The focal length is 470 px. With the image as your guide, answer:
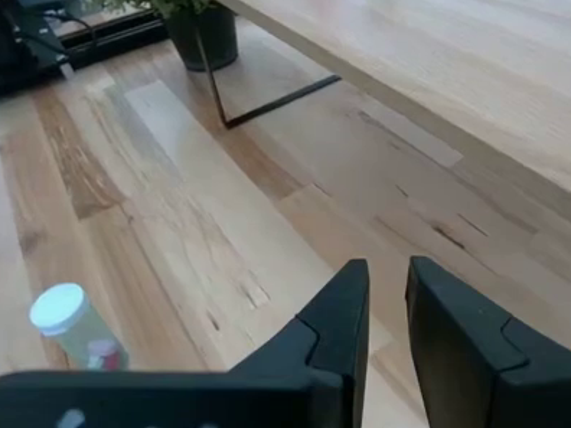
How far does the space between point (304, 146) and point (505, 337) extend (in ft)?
1.21

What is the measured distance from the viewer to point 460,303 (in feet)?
0.25

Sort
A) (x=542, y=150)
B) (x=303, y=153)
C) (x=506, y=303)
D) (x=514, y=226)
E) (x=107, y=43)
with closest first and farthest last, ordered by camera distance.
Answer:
1. (x=542, y=150)
2. (x=506, y=303)
3. (x=514, y=226)
4. (x=303, y=153)
5. (x=107, y=43)

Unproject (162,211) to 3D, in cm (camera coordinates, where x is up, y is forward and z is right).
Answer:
(0.2, 39.3, -9.7)

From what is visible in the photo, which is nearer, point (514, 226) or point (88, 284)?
point (514, 226)

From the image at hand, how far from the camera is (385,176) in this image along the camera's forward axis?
0.38 meters

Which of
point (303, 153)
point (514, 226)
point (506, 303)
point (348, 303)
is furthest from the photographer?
point (303, 153)

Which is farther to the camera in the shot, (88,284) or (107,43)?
(107,43)

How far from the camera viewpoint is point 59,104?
1.827 feet

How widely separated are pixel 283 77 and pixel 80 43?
290mm

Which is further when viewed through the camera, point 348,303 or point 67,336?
point 67,336

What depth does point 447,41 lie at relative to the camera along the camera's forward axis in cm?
21.4

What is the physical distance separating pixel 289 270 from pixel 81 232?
0.18 meters

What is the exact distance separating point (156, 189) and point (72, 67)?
294 mm

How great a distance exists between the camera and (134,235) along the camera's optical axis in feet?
1.24

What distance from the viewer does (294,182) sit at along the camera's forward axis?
39.0 centimetres

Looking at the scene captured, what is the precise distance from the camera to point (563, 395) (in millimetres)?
41

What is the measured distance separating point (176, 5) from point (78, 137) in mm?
165

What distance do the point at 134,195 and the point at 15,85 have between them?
0.29 meters

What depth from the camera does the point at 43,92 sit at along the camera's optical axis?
58.5cm

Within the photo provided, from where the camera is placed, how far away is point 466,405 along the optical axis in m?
0.07

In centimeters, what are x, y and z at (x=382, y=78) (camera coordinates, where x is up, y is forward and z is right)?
(5.9, 20.0, 4.3)

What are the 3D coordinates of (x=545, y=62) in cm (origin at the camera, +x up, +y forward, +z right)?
(6.5, 18.7, 11.2)
